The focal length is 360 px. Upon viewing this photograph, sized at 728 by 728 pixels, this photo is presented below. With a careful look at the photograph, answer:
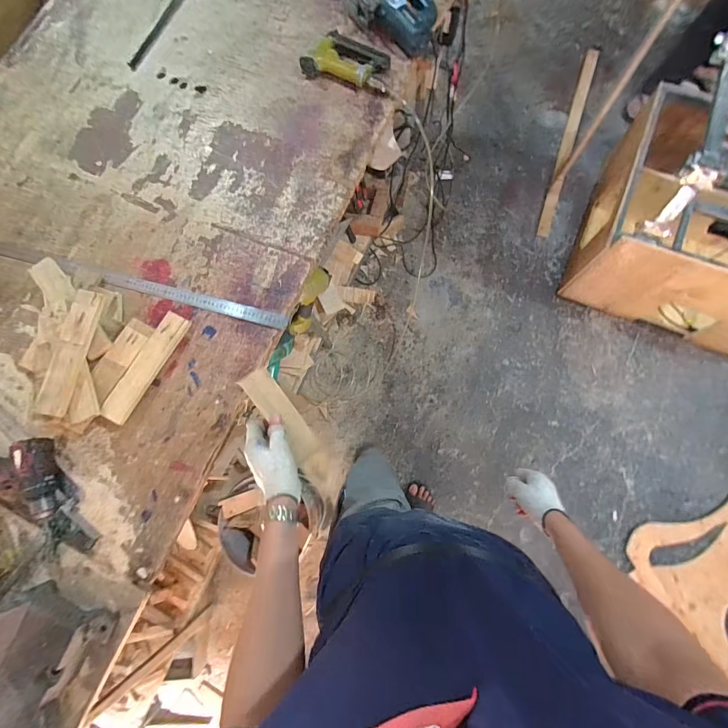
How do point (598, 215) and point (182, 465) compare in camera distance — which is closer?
point (182, 465)

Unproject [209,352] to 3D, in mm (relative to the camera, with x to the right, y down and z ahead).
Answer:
(-328, -24, 760)

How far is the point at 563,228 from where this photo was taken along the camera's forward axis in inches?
59.80

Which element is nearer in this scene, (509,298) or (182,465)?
(182,465)

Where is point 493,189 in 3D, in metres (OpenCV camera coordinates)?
(0.584, -0.789, 1.616)

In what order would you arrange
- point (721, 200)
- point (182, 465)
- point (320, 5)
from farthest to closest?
1. point (721, 200)
2. point (320, 5)
3. point (182, 465)

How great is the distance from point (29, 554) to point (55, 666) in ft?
0.701

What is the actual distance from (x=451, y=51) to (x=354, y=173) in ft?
2.311

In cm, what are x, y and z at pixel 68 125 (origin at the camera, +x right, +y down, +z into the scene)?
(-74.0, -59.7, 89.4)

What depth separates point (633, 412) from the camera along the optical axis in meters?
1.323

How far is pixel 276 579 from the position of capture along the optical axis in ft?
1.576

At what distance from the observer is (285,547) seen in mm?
502

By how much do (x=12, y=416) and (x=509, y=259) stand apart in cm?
167.0

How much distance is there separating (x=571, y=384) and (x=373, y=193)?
3.484 ft

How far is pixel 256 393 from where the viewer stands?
0.597 m

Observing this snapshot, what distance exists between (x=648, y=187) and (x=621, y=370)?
664mm

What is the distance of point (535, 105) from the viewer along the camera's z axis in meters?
1.695

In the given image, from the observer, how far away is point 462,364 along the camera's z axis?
4.735ft

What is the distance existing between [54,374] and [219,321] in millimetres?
314

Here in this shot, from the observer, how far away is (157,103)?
896mm

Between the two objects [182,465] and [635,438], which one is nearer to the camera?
[182,465]

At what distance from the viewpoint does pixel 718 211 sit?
3.788 ft

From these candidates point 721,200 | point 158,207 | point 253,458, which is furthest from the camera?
point 721,200
